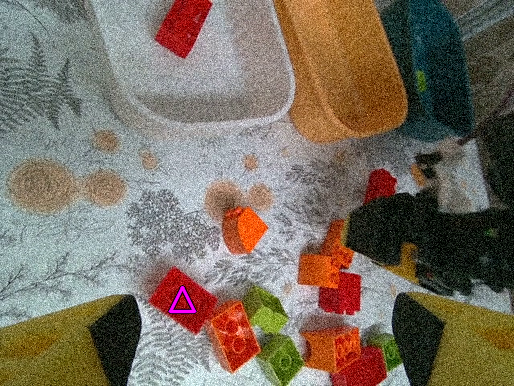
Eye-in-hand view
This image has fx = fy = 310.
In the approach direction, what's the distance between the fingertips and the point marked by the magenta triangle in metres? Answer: 0.113 m
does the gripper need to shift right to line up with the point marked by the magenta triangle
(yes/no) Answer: no
